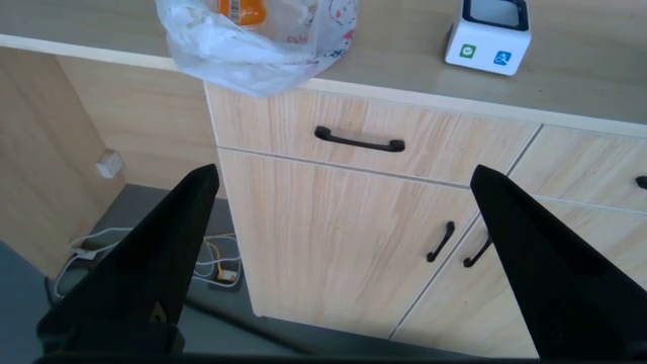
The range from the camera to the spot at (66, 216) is 1156 mm.
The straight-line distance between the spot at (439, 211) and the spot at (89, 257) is 1243 mm.
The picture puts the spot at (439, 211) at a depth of 562 mm.
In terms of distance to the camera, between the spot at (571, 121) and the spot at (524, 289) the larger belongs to the spot at (571, 121).
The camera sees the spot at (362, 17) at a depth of 535 mm.
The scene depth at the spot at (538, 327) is 90 mm.
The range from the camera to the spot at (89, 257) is 1215 mm.
